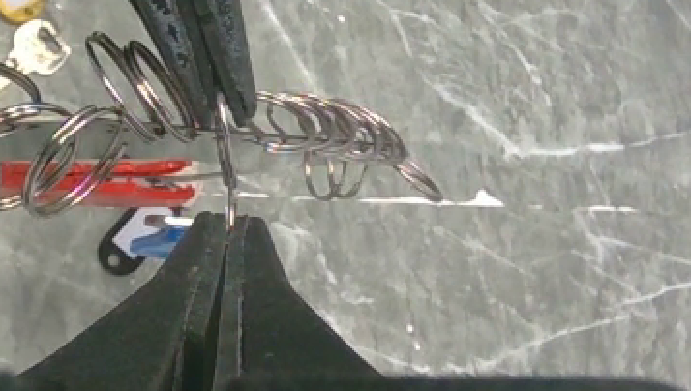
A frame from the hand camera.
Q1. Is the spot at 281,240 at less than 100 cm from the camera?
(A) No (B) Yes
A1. B

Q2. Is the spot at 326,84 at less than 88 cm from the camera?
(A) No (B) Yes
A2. B

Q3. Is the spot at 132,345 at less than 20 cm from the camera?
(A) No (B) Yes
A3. B

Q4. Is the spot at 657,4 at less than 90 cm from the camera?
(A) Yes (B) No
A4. A

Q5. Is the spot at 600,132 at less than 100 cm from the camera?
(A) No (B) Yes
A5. B

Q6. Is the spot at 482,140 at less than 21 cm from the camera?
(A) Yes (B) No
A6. B

